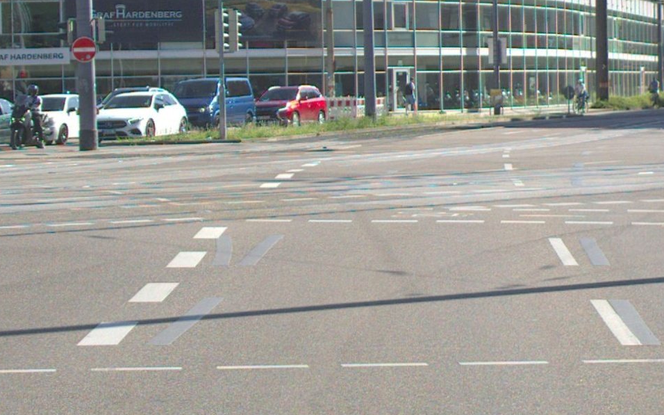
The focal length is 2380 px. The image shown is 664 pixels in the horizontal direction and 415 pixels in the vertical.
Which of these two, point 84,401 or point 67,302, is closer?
point 84,401

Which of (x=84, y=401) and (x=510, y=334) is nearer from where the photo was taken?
(x=84, y=401)

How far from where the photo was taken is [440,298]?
17.7 metres

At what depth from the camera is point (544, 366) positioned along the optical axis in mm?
13569

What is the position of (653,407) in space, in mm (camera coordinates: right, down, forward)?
(1600, 990, 11832)

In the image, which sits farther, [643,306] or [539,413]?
[643,306]

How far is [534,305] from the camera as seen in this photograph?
17318 millimetres

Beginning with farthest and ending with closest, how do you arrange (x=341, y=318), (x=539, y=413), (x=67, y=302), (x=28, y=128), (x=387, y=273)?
1. (x=28, y=128)
2. (x=387, y=273)
3. (x=67, y=302)
4. (x=341, y=318)
5. (x=539, y=413)

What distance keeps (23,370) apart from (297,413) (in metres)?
2.48

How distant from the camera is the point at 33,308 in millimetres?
17174

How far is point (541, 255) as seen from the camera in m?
21.6

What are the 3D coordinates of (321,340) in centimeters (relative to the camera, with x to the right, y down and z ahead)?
(-7, 83, 1500)

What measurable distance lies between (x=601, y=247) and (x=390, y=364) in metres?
8.97

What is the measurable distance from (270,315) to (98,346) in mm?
2188

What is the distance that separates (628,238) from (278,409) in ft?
39.4

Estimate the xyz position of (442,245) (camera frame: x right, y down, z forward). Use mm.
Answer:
(1048, 354, 22637)

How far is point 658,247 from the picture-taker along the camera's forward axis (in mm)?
22428

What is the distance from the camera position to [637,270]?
65.9 ft

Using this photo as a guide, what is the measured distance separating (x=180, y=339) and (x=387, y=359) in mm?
1788

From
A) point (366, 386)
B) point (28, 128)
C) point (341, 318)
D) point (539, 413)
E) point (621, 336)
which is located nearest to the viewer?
point (539, 413)

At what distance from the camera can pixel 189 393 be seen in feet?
40.7

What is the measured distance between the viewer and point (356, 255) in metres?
21.6

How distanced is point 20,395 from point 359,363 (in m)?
2.25
